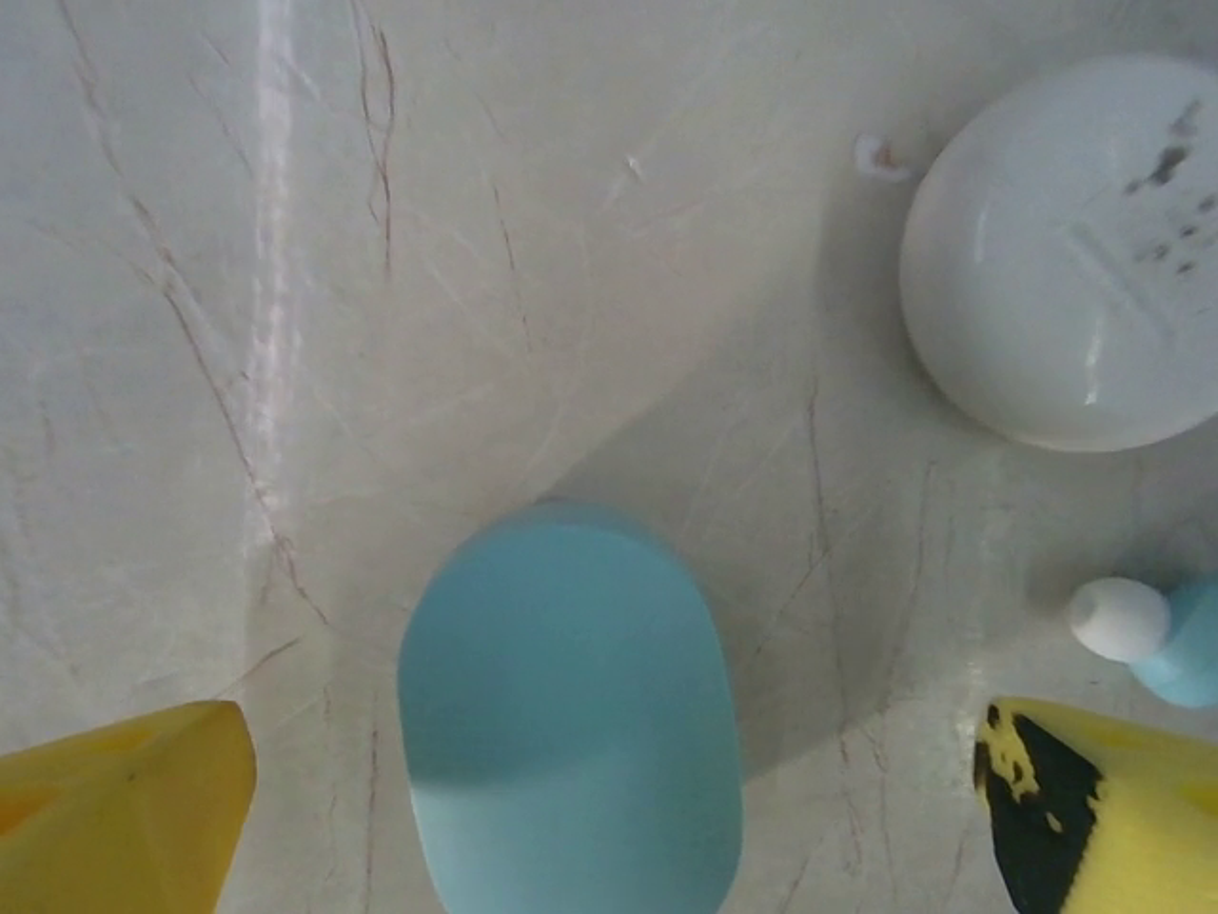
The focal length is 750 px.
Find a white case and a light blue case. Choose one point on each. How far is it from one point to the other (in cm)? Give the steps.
White case: at (1076, 248), depth ≈ 8.7 cm
Light blue case: at (571, 716), depth ≈ 9.1 cm
Difference in the image plane ≈ 8.2 cm
Depth difference = 9.1 - 8.7 = 0.4 cm
Total distance = √(difference in the image plane² + depth difference²) = √(8.2² + 0.4²) = 8.2 cm
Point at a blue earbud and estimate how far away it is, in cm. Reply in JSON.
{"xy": [1184, 648], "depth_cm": 10.3}
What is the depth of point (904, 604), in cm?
11.3
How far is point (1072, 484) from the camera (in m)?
0.112
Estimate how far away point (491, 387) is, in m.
0.107
